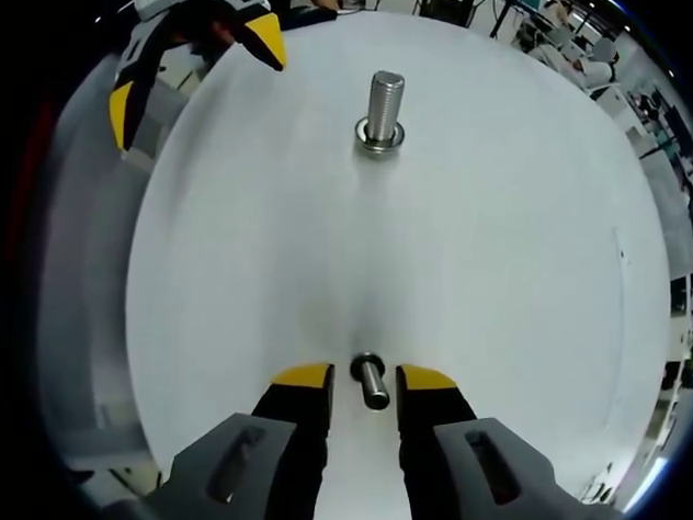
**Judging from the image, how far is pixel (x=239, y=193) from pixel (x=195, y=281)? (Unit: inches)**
About 2.9 inches apart.

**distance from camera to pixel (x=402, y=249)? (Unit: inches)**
5.8 inches, roughly.

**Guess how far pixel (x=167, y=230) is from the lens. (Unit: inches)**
It's 6.2 inches away.

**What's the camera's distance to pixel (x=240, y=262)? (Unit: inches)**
Maybe 5.8 inches.

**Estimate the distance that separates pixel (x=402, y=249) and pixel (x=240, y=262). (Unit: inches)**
About 4.3 inches apart.

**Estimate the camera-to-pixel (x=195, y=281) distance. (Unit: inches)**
Somewhere near 5.8 inches.

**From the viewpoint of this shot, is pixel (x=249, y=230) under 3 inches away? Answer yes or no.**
No

